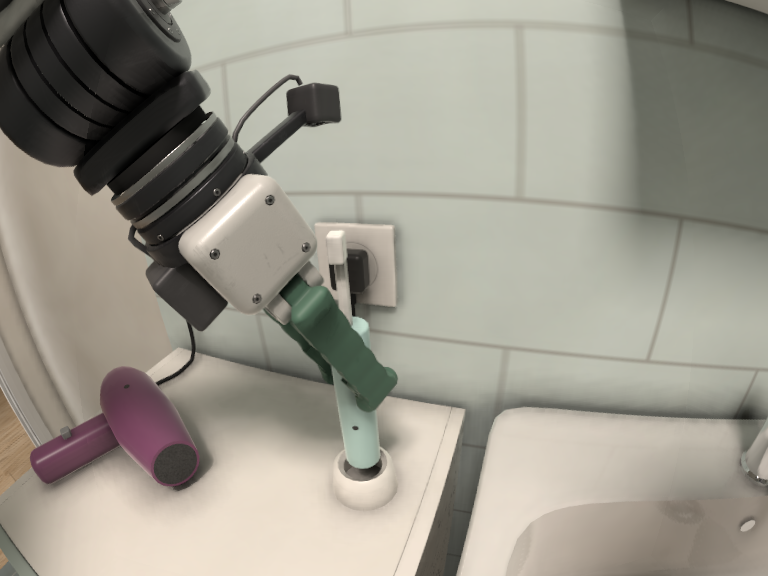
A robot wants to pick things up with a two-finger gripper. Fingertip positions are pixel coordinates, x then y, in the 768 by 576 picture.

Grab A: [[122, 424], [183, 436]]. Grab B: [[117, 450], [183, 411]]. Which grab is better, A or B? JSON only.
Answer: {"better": "B", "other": "too_narrow"}

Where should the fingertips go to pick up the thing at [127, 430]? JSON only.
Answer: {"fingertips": [[107, 436], [176, 399]]}

